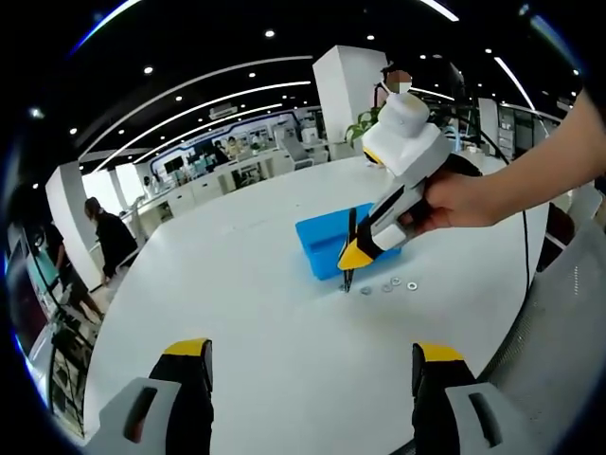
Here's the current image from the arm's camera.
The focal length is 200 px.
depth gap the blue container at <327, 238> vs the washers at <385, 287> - 4 in
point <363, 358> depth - 8 in
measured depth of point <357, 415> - 5 in
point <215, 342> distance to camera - 9 in
